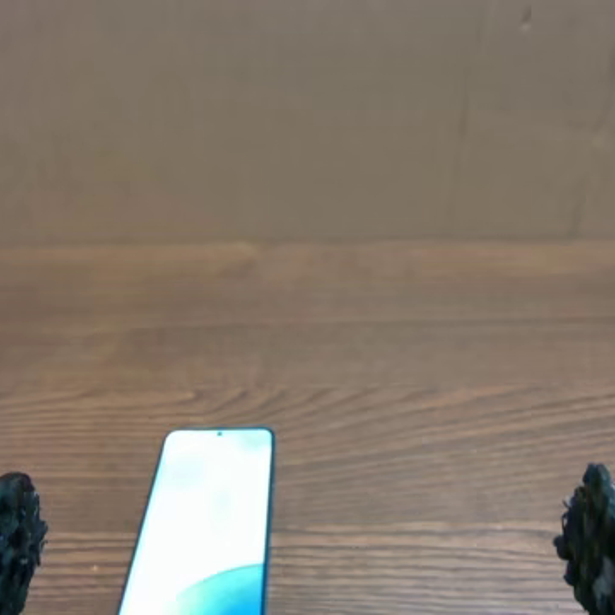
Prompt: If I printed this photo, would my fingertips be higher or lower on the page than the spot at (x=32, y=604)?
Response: higher

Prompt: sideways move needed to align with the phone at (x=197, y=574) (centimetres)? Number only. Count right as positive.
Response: -6.3

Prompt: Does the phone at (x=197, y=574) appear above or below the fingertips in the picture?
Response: below

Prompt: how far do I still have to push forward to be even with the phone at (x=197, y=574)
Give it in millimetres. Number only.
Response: 134

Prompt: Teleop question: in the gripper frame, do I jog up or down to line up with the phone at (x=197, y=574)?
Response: down

